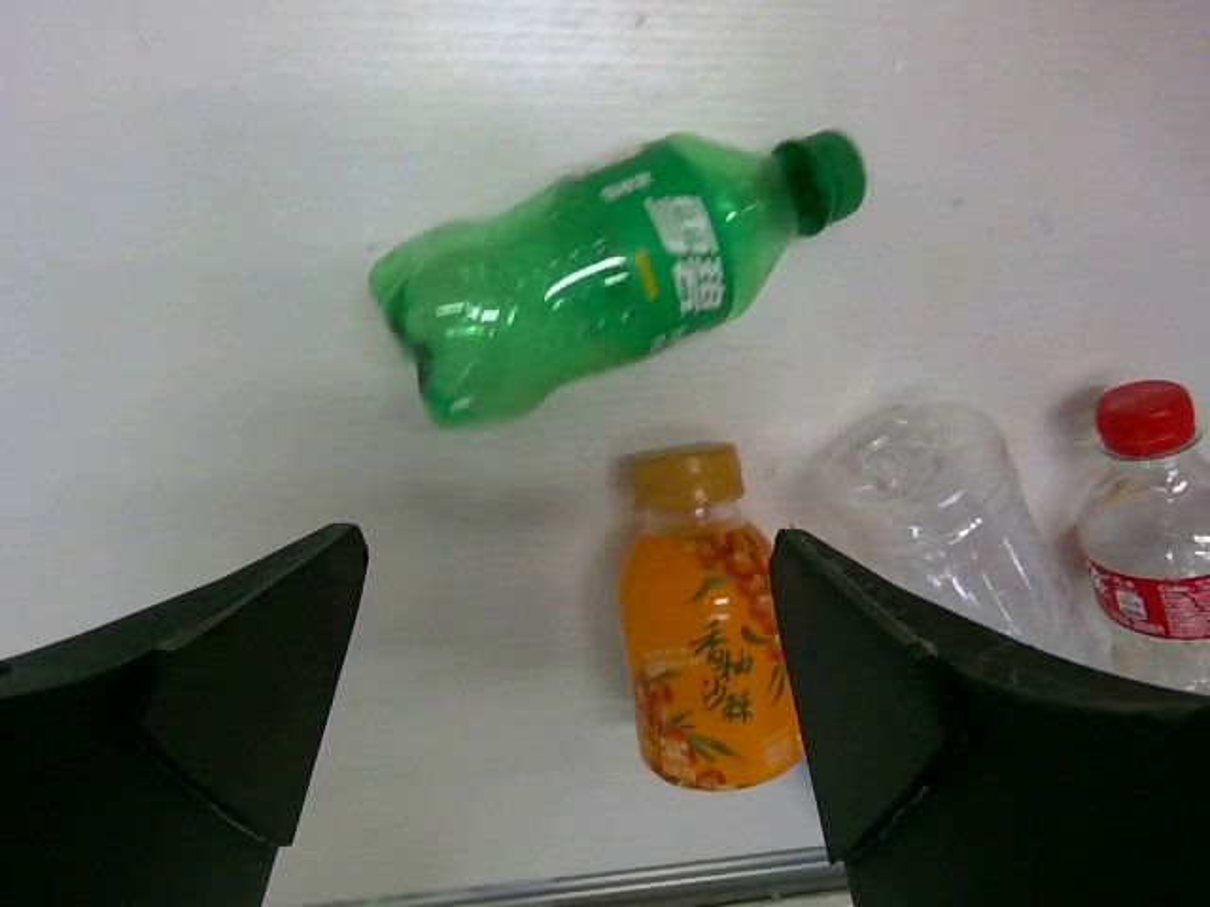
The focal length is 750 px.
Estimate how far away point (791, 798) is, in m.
0.35
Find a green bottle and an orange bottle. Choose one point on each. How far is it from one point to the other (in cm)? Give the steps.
Green bottle: at (645, 250), depth ≈ 20.6 cm
Orange bottle: at (715, 717), depth ≈ 24.8 cm
Gap in the image plane ≈ 14.7 cm
Depth gap = 24.8 - 20.6 = 4.2 cm
Distance = sqrt(gap in the image plane^2 + depth gap^2) = sqrt(14.7^2 + 4.2^2) = 15.3 cm
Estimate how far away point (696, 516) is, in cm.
25.8
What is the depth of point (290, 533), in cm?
28.3
